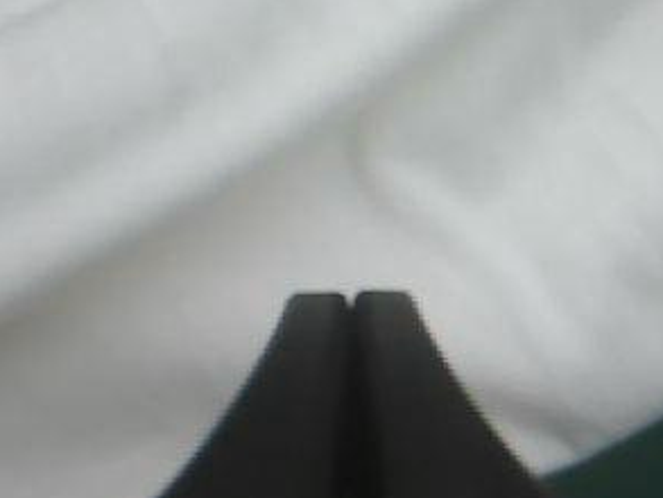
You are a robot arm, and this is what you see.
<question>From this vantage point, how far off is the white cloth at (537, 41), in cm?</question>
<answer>It's 19.8 cm away.</answer>
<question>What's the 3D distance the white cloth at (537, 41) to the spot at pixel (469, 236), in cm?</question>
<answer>Looks like 3.7 cm.</answer>
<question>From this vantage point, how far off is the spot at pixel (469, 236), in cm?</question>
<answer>Roughly 19.6 cm.</answer>
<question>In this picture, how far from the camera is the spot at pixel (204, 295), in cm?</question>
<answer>The camera is 19.7 cm from the spot at pixel (204, 295).</answer>
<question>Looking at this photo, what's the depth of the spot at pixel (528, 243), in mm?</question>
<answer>About 195 mm from the camera.</answer>
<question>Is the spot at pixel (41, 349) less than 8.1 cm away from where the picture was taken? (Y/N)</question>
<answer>N.</answer>
